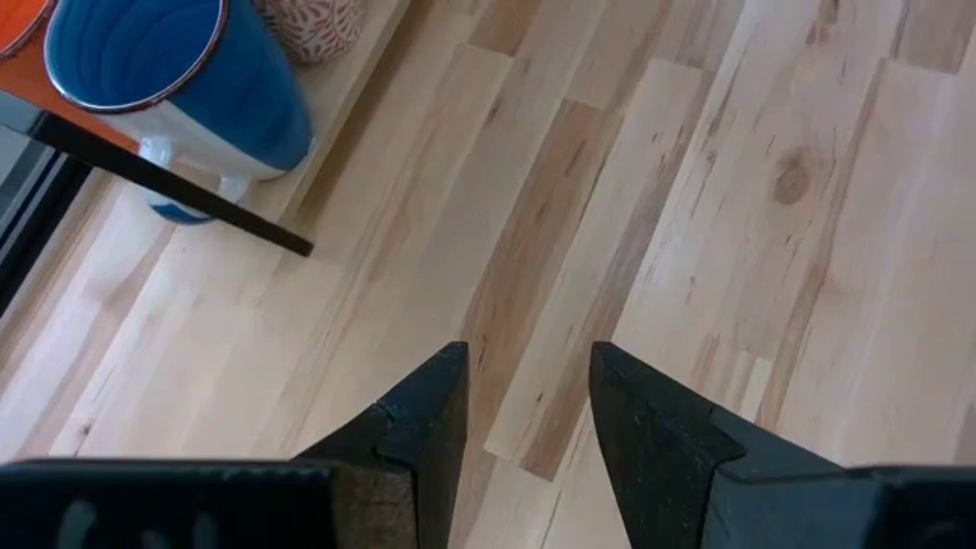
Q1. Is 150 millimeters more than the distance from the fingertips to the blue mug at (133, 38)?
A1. No.

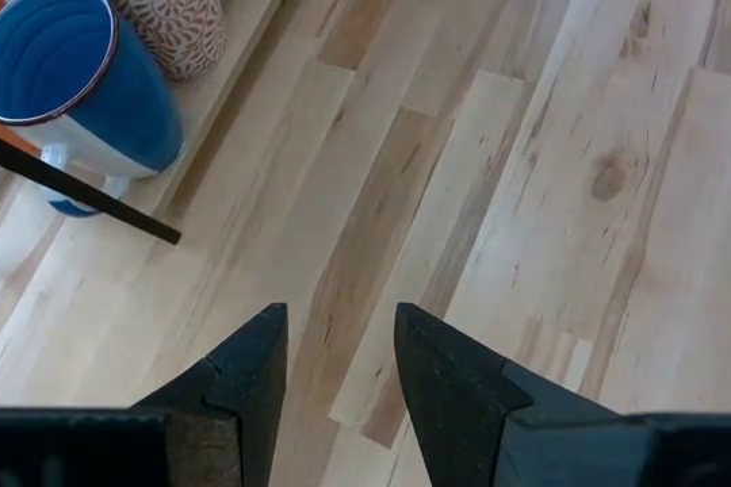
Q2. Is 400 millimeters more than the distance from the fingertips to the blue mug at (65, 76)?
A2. Yes.

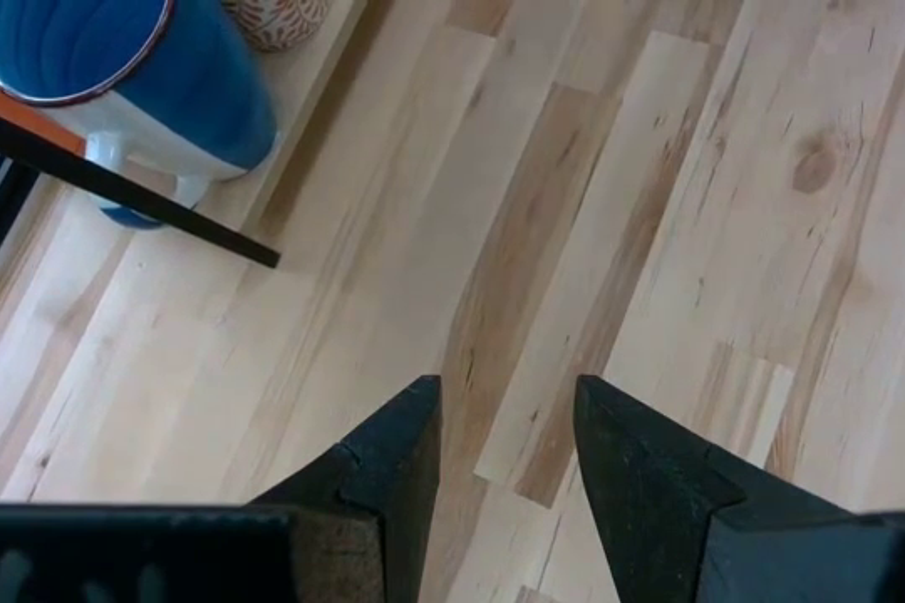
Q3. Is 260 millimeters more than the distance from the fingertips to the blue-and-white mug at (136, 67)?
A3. Yes.

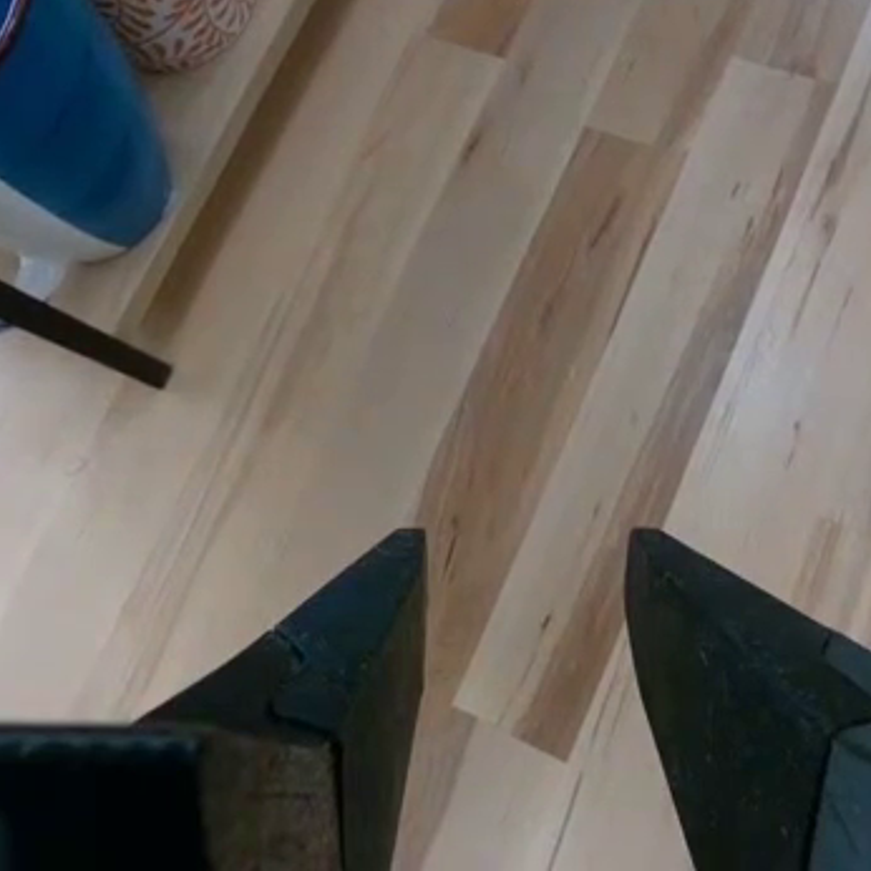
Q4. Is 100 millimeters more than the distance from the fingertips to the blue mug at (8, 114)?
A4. No.

